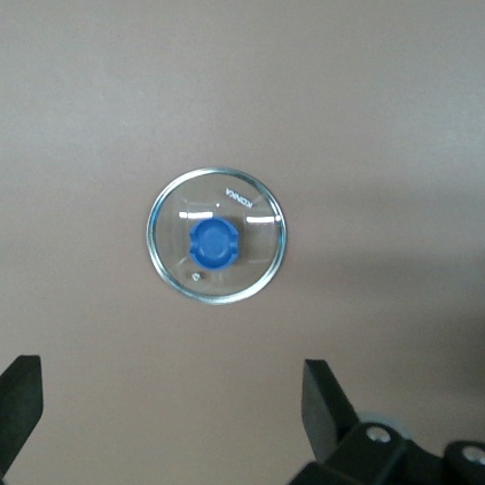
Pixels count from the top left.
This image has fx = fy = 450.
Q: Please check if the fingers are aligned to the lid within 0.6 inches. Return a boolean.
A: false
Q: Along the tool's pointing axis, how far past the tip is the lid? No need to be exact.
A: 13 inches
